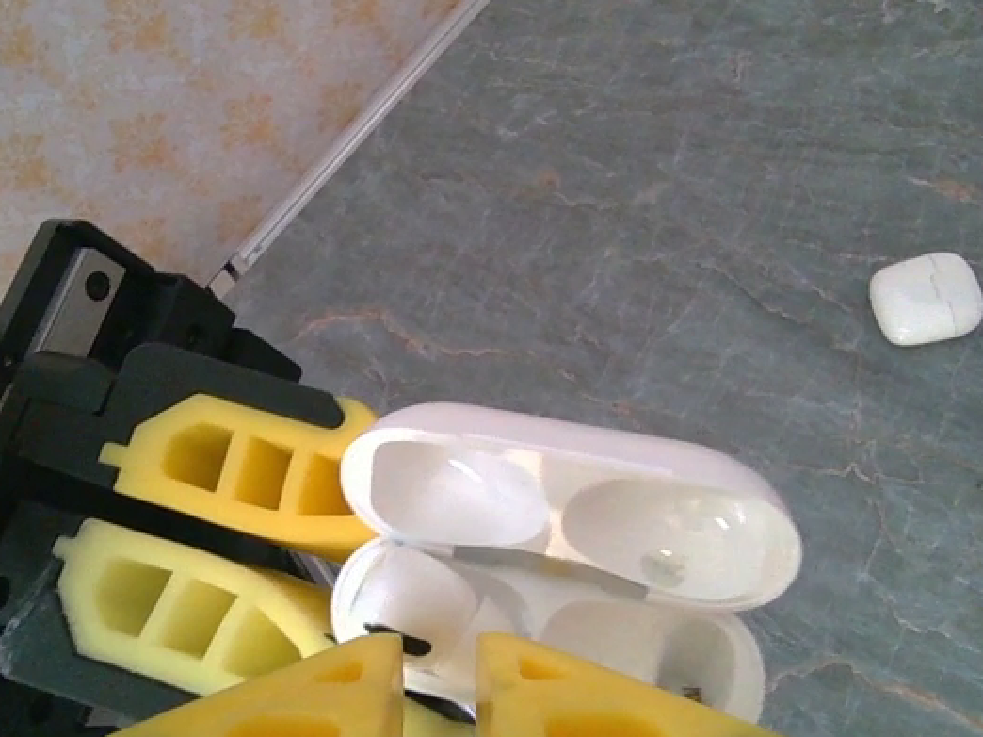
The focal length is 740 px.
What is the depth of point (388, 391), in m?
0.52
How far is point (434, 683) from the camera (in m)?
0.10
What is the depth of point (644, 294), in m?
0.46
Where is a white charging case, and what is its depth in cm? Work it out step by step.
Location: (612, 547)
Opposite edges: (375, 540), (768, 600)
Span in pixels = sqrt((768 - 375)**2 + (600 - 540)**2) = 398 px
Actual span ~ 5.6 cm
Distance from the camera = focal length * actual span / span in pixels = 740 * 5.6 / 398 = 10.4 cm
